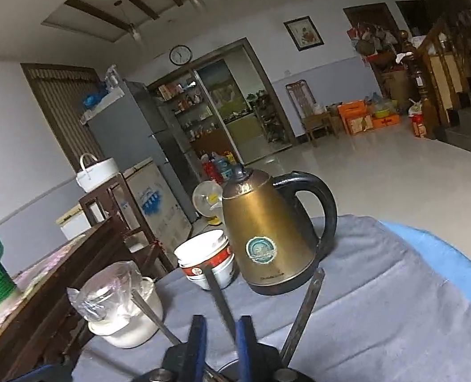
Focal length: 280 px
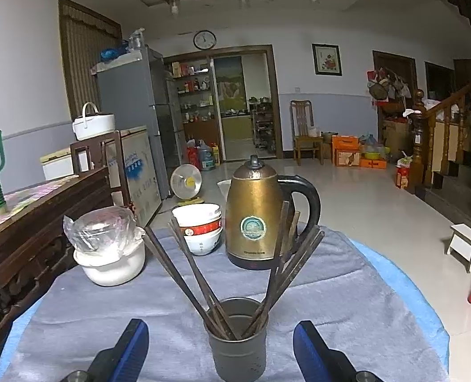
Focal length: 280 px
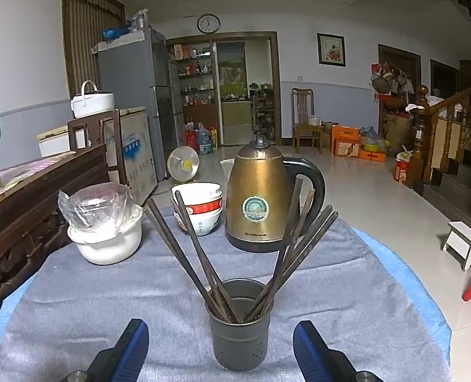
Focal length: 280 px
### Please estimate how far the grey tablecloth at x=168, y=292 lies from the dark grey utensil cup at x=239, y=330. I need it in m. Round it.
0.2 m.

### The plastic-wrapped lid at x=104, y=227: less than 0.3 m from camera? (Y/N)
N.

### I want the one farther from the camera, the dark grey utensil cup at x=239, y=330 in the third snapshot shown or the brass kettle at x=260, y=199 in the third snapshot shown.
The brass kettle.

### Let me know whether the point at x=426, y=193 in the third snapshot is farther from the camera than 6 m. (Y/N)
N.

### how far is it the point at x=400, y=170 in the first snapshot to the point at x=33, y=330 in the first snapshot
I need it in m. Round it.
2.6 m.

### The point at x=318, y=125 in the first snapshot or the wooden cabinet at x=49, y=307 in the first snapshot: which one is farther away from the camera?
The point at x=318, y=125 in the first snapshot.

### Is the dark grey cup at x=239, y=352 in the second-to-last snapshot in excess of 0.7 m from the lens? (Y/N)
N.

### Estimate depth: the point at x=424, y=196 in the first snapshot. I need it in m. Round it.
1.6 m.

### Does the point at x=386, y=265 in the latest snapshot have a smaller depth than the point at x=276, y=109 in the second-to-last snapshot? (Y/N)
Y.

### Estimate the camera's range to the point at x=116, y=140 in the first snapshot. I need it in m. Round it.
2.8 m.

